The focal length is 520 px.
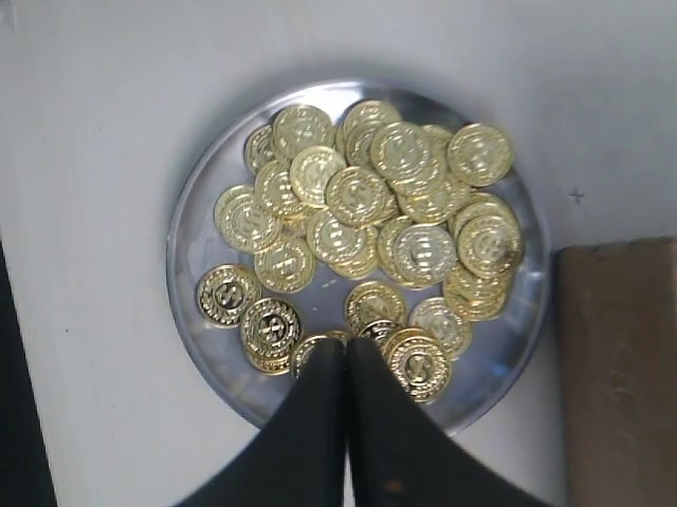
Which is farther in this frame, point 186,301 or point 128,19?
point 128,19

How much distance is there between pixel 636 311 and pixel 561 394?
8.7 cm

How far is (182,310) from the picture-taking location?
281 mm

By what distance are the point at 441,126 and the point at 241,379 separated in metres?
0.175

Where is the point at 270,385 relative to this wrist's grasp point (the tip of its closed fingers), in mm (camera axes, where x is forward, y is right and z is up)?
(157, -37, -47)

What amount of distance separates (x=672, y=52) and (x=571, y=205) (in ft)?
0.359

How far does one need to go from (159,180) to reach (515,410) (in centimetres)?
23.3

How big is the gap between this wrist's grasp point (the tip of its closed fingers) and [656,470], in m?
0.151

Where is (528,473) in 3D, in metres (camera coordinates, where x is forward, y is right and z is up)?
(0.274, 0.100, -0.125)

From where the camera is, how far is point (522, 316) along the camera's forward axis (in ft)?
0.899

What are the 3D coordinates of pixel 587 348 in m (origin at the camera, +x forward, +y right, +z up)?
(0.254, 0.121, -0.056)

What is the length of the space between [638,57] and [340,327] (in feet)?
0.756

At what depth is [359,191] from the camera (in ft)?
0.938

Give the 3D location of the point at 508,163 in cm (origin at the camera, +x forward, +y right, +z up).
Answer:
(27.6, 9.0, 3.7)

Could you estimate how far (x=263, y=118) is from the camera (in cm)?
29.3

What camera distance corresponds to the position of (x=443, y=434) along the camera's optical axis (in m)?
0.078

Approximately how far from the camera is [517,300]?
277 millimetres

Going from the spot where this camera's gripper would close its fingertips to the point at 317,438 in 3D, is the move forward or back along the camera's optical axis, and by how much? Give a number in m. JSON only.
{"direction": "back", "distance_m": 0.043}

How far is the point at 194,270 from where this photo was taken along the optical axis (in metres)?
0.285

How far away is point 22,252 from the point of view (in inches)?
11.61

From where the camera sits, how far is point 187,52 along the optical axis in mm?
309

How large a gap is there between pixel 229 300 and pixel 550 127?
0.204 m

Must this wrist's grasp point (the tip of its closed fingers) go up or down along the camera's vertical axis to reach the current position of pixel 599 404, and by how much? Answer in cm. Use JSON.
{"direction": "down", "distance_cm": 4.5}

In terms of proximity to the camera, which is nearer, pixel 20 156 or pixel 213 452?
pixel 213 452

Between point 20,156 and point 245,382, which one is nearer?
point 245,382
